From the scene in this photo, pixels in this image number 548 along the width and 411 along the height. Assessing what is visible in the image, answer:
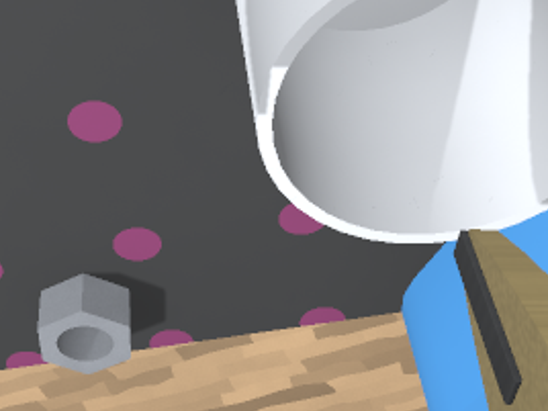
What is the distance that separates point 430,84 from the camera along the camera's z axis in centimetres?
25.4

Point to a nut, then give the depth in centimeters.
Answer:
[84,309], 33.0 centimeters

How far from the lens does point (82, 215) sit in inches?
12.61

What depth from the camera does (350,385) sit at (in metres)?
0.406

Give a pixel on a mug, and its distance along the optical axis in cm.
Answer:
[452, 46], 25.9 cm

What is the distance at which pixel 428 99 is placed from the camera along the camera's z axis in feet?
0.821

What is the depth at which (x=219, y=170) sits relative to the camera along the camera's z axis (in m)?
0.312

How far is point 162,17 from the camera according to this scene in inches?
10.49

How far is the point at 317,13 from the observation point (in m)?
0.174

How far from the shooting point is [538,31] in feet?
0.772
